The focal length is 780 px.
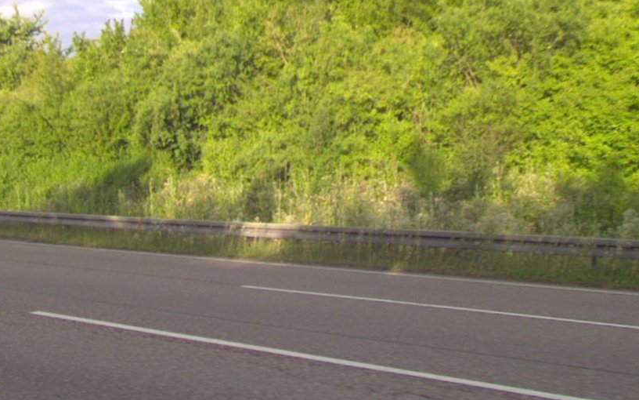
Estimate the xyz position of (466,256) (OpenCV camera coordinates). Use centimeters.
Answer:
(258, 99, 1460)

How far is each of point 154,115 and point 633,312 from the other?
66.8 feet

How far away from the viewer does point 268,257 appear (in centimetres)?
1648

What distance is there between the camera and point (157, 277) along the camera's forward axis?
1228 centimetres

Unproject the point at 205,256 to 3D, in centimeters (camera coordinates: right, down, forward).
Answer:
(-250, 120, 1694)

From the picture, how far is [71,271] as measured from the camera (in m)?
12.9

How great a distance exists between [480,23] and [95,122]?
1340cm

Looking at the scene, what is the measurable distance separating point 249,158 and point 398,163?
4550 mm

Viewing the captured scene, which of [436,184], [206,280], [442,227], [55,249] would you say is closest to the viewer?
[206,280]

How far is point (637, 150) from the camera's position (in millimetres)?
19585

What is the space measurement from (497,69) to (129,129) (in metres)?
13.2

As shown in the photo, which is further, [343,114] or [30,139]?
[30,139]

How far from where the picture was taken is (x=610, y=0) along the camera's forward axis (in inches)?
921

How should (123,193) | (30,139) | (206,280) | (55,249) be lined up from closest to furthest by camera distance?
(206,280)
(55,249)
(123,193)
(30,139)

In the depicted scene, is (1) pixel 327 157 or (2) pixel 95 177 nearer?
(1) pixel 327 157

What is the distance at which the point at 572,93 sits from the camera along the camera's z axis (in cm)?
2107

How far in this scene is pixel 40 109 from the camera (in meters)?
30.3

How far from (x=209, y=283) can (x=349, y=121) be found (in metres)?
12.8

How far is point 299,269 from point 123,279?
12.4 ft

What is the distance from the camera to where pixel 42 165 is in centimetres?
2939

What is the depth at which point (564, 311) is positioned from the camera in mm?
9764

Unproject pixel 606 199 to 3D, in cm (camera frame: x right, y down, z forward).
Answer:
(612, -3, 1805)

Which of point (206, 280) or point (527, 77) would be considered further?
point (527, 77)
